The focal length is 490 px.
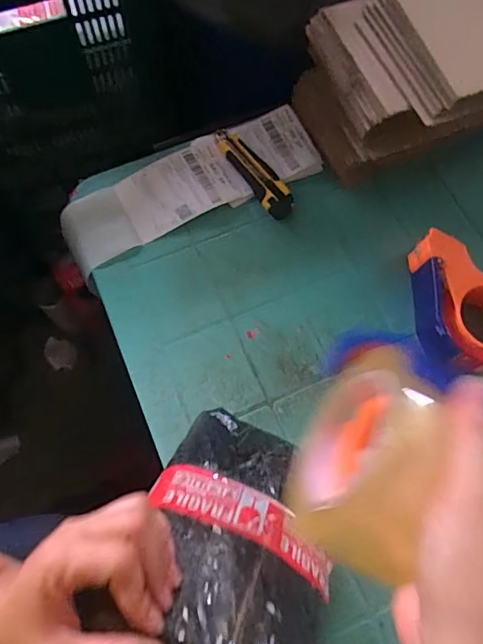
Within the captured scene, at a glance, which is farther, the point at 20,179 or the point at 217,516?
the point at 20,179

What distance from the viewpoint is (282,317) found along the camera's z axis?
1.956 ft

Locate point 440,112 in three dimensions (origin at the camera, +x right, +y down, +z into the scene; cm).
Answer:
(19.3, -20.4, 46.8)

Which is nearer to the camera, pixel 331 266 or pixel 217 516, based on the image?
pixel 217 516

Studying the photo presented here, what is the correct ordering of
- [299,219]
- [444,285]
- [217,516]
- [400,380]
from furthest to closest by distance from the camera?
[299,219] > [444,285] > [217,516] > [400,380]

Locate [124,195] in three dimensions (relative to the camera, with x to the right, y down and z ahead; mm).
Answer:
(-155, -169, 627)

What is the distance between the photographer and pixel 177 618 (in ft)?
0.942

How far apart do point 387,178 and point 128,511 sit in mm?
541

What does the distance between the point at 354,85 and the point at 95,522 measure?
0.479 m

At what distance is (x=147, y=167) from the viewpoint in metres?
0.645

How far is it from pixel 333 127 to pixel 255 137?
0.384 ft

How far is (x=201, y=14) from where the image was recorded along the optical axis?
0.687 meters

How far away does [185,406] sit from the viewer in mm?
548

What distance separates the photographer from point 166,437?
1.753 feet

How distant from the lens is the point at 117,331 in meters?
0.575

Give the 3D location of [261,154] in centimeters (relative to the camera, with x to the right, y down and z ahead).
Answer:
(2.8, -23.4, 66.4)

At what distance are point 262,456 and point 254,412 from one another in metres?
0.130

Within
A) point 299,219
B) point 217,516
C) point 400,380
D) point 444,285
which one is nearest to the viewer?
point 400,380

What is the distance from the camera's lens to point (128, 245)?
61.3cm

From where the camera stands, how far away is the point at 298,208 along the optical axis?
0.650 meters

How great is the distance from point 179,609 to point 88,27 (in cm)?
69.1

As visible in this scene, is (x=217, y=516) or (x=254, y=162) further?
(x=254, y=162)

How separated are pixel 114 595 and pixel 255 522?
12.1 centimetres
